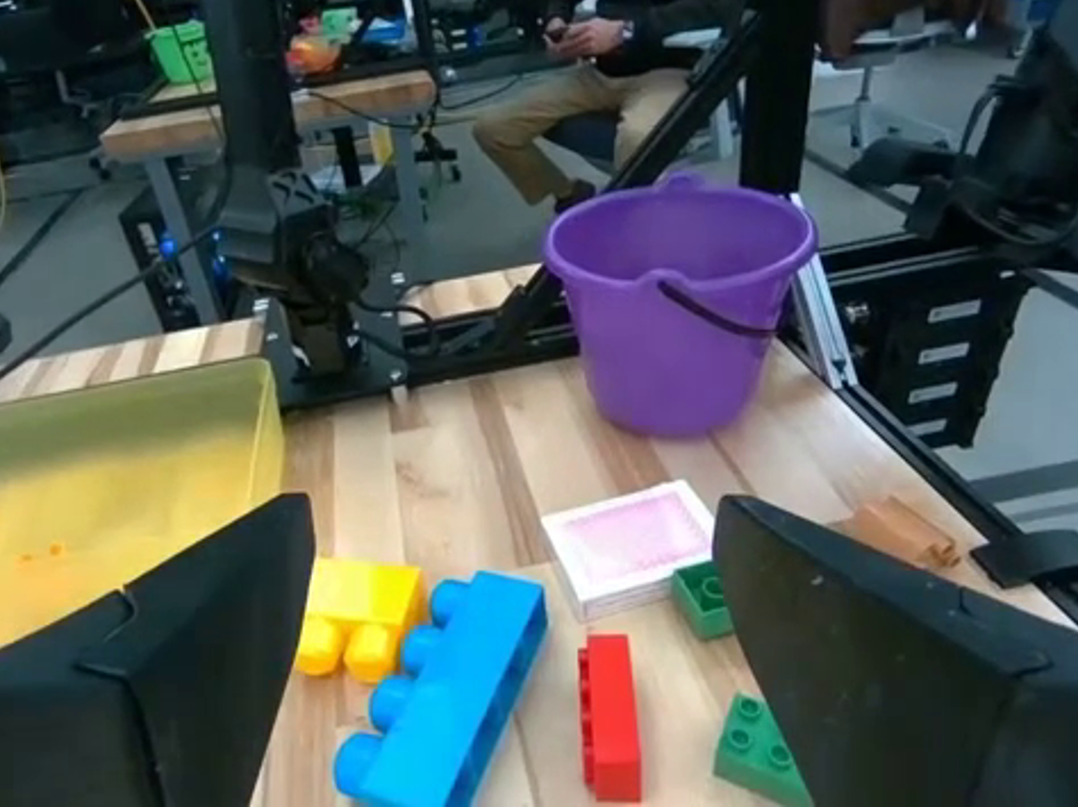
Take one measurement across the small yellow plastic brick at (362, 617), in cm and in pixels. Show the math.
Physical size ~ 6.0 cm
Opposite edges: (354, 676), (371, 564)
Size in pixels = sqrt((371 - 354)**2 + (676 - 564)**2) = 113 px
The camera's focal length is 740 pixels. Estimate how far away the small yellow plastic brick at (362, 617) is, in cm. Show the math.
Depth = focal length * physical size / size in pixels = 740 * 6.0 / 113 = 39.3 cm
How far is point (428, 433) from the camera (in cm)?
56.1
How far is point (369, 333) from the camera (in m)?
0.635
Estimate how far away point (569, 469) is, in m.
0.502
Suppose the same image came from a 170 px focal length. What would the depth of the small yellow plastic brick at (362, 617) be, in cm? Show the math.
Depth = focal length * physical size / size in pixels = 170 * 6.0 / 113 = 9.0 cm
